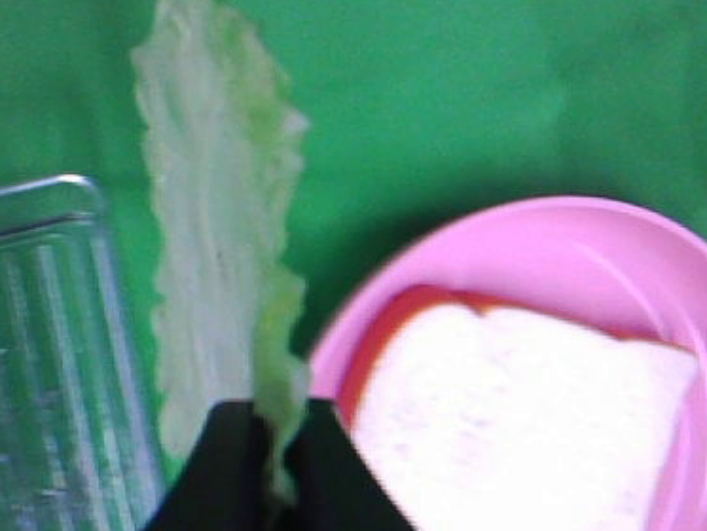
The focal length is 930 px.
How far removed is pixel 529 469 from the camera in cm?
35.0

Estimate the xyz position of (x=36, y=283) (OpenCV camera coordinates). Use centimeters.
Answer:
(-10.4, 0.6, 30.0)

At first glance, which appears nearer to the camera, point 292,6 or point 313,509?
point 313,509

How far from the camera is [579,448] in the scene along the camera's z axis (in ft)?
1.17

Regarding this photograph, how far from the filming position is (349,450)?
10.3 centimetres

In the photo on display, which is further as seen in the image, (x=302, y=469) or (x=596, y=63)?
(x=596, y=63)

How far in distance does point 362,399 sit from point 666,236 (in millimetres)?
127

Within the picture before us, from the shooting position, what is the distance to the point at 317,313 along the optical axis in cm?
33.8

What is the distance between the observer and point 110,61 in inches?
11.95

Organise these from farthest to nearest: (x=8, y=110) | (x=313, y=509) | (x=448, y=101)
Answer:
(x=448, y=101)
(x=8, y=110)
(x=313, y=509)

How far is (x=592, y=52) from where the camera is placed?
37.2 centimetres

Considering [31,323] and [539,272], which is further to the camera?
[539,272]

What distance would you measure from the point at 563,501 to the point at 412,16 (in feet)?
0.61

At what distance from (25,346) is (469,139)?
0.18 m

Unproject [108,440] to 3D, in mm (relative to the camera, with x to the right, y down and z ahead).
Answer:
(-83, 59, 314)

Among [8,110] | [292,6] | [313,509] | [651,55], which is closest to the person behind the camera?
[313,509]

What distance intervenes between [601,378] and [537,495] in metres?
0.05

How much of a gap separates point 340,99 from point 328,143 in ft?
0.05

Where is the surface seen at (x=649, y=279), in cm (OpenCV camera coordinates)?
(11.3, 0.5, 37.4)

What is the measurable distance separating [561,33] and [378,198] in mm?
98

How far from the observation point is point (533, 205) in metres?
0.33

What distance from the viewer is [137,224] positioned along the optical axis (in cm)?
31.1

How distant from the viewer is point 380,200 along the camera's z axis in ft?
1.13
